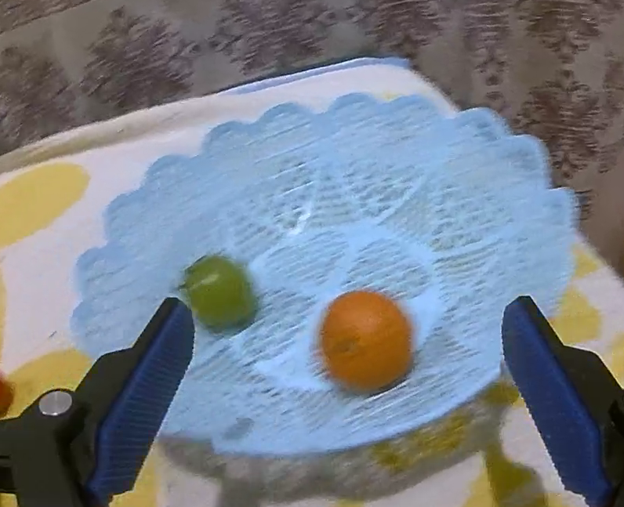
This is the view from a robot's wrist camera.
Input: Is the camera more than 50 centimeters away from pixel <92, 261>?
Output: No.
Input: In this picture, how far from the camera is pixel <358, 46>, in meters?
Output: 0.514 meters.
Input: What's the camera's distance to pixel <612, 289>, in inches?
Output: 7.7 inches.
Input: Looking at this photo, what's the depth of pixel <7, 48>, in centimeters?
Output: 44.1 centimeters.
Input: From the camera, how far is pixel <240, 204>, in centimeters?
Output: 27.8 centimeters.
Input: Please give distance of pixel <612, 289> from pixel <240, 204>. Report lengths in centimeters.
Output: 20.6 centimeters.
